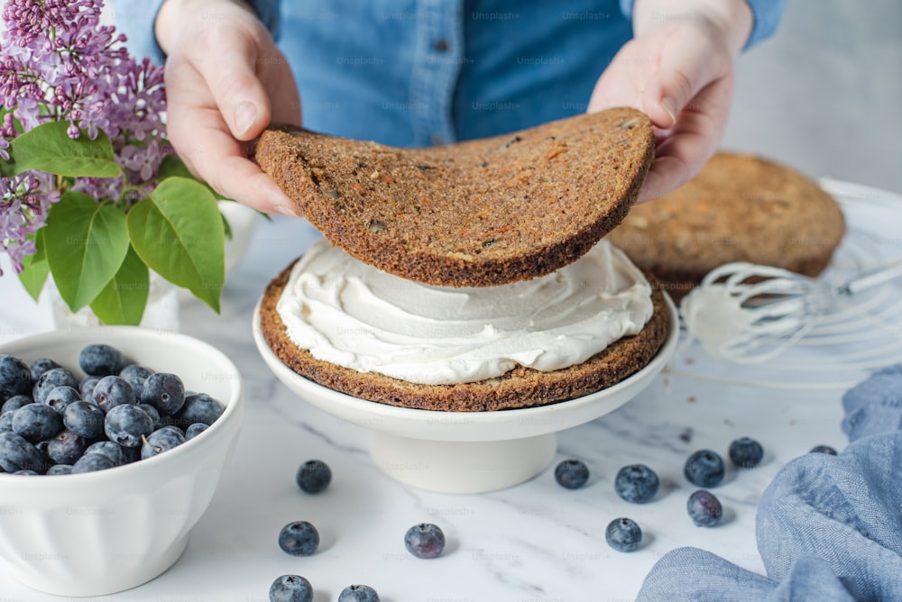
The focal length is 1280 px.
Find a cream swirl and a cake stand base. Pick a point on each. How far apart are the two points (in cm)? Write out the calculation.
Cream swirl: at (461, 318), depth ≈ 59.0 cm
Cake stand base: at (462, 461), depth ≈ 61.0 cm
Difference in the image plane ≈ 6.9 cm
Depth difference = 61.0 - 59.0 = 2.0 cm
Distance = sqrt(difference in the image plane^2 + depth difference^2) = sqrt(6.9^2 + 2.0^2) = 7.2 cm
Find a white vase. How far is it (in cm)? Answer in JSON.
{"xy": [150, 319], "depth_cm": 70.6}
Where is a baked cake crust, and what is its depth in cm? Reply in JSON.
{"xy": [483, 390], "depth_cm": 56.1}
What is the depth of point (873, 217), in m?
0.95
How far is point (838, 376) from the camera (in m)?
0.72
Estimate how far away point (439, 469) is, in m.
0.61
